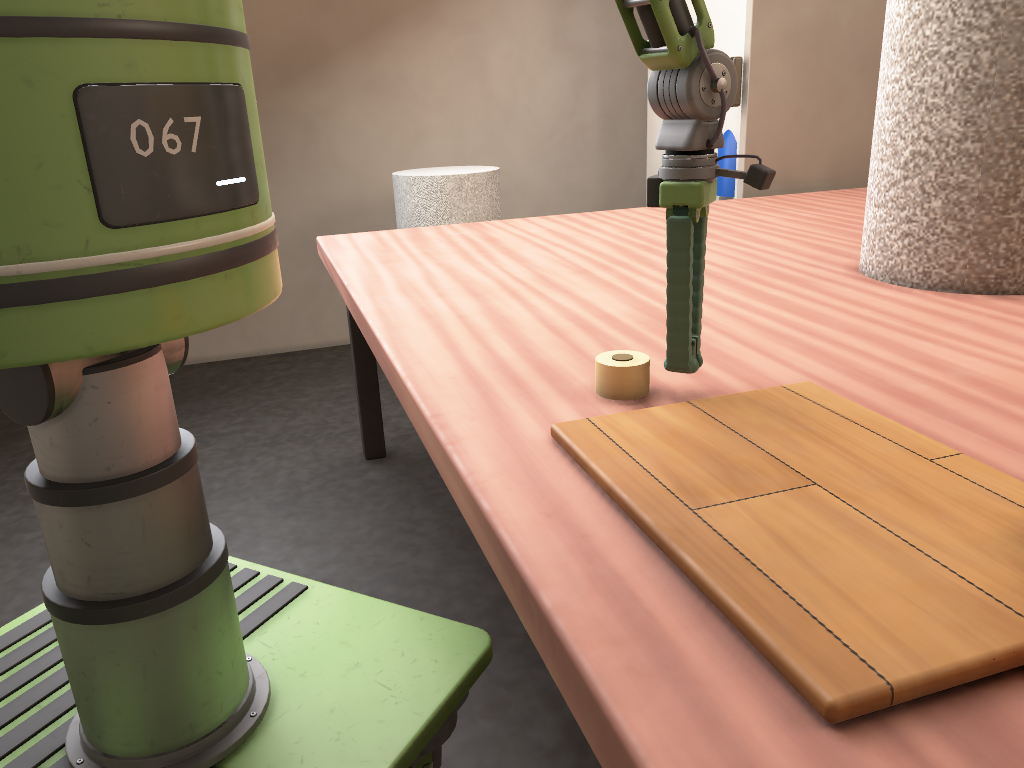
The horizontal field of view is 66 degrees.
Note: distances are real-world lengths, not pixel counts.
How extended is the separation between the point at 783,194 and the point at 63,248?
289.5 centimetres

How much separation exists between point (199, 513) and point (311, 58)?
3.230m

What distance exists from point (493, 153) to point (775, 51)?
4.862 ft

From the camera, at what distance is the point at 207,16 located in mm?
566

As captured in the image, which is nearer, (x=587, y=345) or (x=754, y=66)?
(x=587, y=345)

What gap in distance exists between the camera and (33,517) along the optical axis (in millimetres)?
2363

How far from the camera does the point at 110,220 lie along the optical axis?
0.526 metres

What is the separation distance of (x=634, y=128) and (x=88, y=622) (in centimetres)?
383.9

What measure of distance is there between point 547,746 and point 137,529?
998mm

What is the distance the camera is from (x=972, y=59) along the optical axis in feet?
4.347

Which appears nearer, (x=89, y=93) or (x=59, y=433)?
(x=89, y=93)

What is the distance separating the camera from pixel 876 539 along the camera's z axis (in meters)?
0.640

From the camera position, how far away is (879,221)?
1540 millimetres

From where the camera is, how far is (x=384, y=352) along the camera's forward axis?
50.35 inches

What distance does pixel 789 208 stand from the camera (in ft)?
8.397

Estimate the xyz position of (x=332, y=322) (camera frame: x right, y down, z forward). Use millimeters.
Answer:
(-882, -302, 3899)

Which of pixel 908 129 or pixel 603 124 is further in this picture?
pixel 603 124

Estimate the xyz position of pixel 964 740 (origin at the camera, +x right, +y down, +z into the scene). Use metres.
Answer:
(0.265, 0.209, 0.464)

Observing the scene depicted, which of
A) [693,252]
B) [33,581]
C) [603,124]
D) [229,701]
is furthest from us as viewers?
[603,124]

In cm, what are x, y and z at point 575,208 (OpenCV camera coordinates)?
(32.9, -90.9, 410.7)

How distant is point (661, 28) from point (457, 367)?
538 millimetres

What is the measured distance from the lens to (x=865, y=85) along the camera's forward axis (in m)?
2.978

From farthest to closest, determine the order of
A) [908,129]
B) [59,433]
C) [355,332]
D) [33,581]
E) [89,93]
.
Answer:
[355,332], [33,581], [908,129], [59,433], [89,93]
